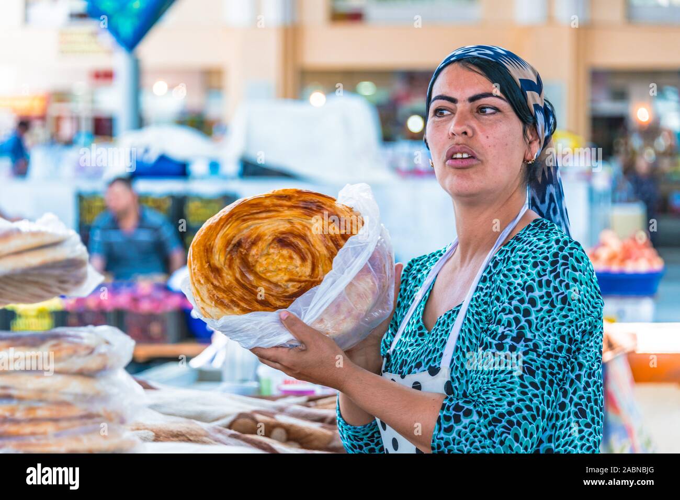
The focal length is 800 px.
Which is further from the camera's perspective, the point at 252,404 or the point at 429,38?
the point at 429,38

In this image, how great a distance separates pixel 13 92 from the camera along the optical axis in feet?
58.2

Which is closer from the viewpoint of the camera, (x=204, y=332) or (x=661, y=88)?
(x=204, y=332)

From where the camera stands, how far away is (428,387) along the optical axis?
58.7 inches

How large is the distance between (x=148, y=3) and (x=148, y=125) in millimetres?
13334

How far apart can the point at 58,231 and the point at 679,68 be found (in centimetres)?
1567

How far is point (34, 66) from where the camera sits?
1744cm

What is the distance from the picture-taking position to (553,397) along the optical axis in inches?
53.9

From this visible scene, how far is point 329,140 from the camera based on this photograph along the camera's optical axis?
7.28 meters

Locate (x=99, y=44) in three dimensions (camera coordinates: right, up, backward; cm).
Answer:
(-497, 425, -1644)

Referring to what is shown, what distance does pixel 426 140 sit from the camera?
1.62 m

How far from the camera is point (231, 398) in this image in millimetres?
2352

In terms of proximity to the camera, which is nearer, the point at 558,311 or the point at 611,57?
the point at 558,311

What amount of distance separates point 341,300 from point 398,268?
1.11 ft

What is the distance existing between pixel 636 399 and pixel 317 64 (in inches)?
544

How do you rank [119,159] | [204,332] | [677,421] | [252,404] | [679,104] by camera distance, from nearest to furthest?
[252,404]
[677,421]
[204,332]
[119,159]
[679,104]

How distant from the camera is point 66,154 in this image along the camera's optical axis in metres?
8.91

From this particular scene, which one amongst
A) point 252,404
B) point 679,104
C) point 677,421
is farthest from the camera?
point 679,104

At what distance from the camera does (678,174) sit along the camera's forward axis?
1517cm

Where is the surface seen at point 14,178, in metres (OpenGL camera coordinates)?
(-3.28, 0.72, -8.01)

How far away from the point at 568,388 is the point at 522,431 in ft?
0.41

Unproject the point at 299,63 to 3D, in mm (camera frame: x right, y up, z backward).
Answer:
(-833, 3838, -16344)
